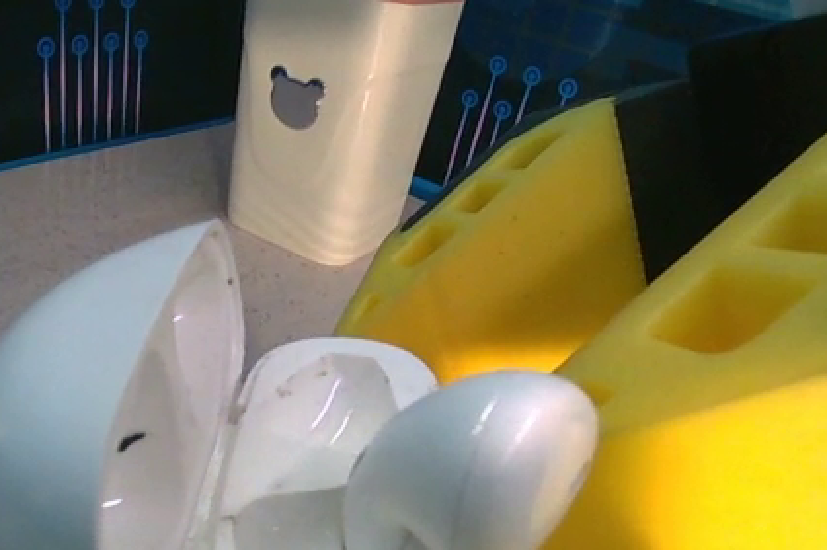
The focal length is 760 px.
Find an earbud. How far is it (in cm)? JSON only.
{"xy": [476, 471], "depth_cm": 5.0}
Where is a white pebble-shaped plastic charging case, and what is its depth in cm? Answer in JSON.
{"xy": [151, 490], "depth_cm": 5.9}
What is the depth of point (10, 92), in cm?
65.5
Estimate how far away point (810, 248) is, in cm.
6.8
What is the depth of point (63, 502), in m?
0.048
